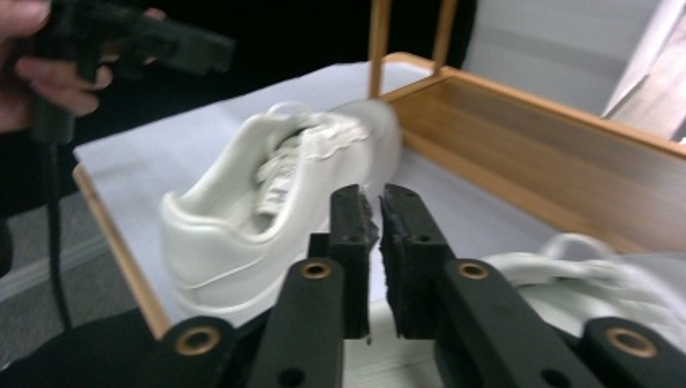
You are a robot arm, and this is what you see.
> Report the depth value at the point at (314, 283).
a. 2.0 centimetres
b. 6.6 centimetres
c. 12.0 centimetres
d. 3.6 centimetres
b. 6.6 centimetres
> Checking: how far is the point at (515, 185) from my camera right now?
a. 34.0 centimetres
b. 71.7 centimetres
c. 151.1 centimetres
a. 34.0 centimetres
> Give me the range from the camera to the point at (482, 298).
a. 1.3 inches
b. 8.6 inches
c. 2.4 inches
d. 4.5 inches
c. 2.4 inches
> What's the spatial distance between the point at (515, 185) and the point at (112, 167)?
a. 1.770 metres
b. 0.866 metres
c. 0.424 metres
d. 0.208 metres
c. 0.424 metres
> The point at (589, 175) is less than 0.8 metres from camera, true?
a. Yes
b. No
a. Yes
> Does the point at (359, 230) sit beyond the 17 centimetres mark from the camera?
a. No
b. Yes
a. No
